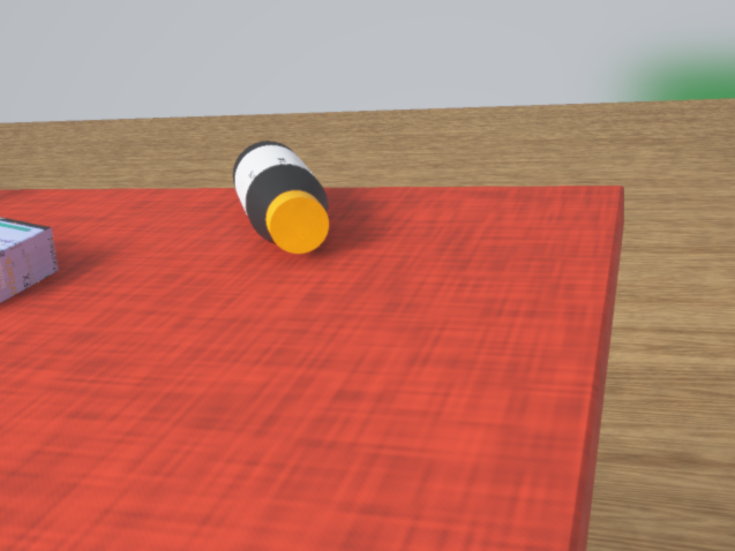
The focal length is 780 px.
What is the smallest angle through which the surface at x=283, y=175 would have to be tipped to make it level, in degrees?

approximately 22 deg

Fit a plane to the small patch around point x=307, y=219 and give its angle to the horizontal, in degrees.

approximately 90 deg

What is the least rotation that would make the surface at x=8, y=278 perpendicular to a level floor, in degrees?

approximately 9 deg

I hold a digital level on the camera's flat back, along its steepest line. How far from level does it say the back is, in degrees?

approximately 67 deg

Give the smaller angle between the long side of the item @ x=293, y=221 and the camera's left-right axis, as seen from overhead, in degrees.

approximately 75 deg

